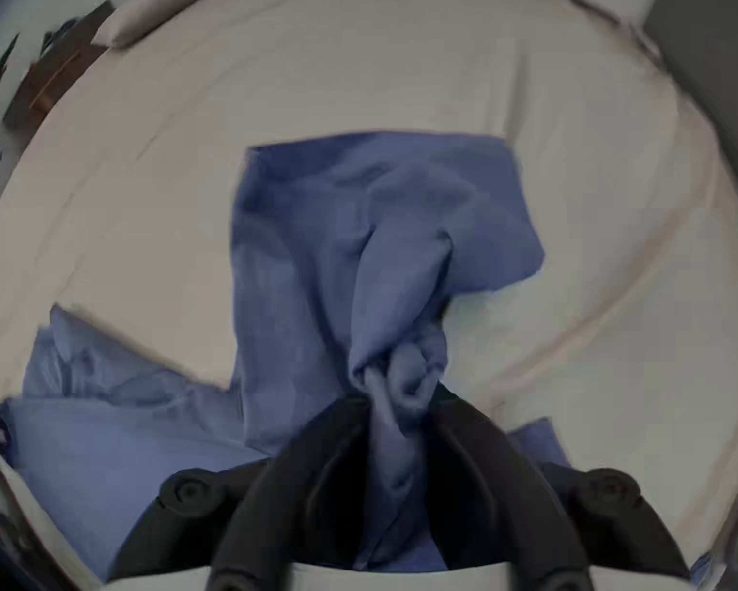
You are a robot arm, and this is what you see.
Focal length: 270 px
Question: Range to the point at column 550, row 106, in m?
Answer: 0.17 m.

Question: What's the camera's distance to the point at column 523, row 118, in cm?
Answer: 17 cm.

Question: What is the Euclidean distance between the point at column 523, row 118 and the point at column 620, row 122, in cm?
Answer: 13 cm.

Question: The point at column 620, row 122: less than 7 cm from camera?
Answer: No.

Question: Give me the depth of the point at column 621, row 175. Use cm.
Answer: 16 cm.

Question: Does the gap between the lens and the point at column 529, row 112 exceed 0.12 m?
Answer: Yes.

